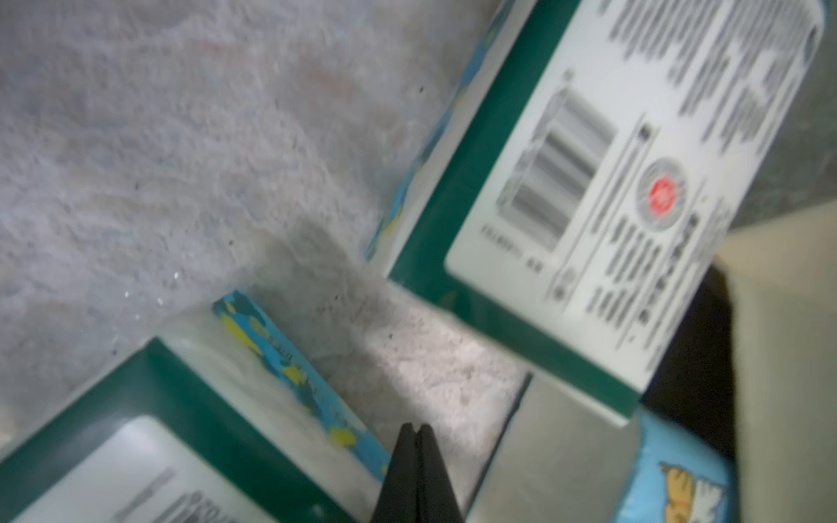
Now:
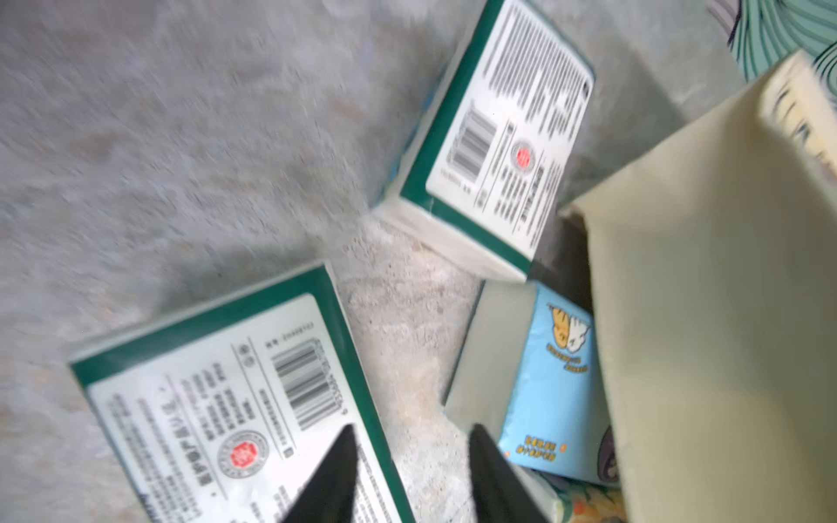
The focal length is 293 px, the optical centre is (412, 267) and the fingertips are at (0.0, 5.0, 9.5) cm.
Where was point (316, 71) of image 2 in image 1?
[282, 9]
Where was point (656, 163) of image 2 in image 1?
out of view
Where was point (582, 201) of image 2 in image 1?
[728, 247]
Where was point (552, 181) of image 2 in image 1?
[710, 242]
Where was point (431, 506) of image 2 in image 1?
out of view
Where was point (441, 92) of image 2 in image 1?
[500, 51]
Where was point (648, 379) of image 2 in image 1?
out of view
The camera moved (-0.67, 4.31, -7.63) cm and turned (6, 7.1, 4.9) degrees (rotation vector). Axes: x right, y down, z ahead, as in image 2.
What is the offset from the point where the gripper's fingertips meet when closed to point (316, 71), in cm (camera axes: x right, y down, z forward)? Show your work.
Same point in image 1: (282, 9)
Lens distortion: small
With the camera's turn undone = (282, 9) rotated by (-6, -7.1, -4.9) degrees = (228, 57)
Parallax in x = 228 - 316 = -88 px
Pixels from centre = 228 - 412 = -184 px
Depth = (focal length * move right - pixels from centre * move ahead) / parallax = (293 * (-0.67) - (-184) * (-7.63)) / (-88) = (-196.31 - 1403.92) / (-88) = -1600.23 / (-88) = 18.2 cm
Right of the camera: about -6.0 cm
Down from the camera: about -11.4 cm
From the fingertips = (right, down, depth) - fingertips = (-6.0, -11.4, 18.2) - (0.0, 5.0, 9.5) = (-6.0, -16.4, 8.7) cm
Would closing now pinch that exact spot? no
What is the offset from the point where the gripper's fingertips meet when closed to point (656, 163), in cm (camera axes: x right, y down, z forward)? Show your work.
Same point in image 1: out of view, so can't triangulate
Estimated depth: about 20.1 cm
Right of the camera: about 16.8 cm
Down from the camera: about -6.7 cm
From the fingertips = (right, down, depth) - fingertips = (16.8, -6.7, 20.1) - (0.0, 5.0, 9.5) = (16.8, -11.7, 10.6) cm
Would closing now pinch that exact spot? no
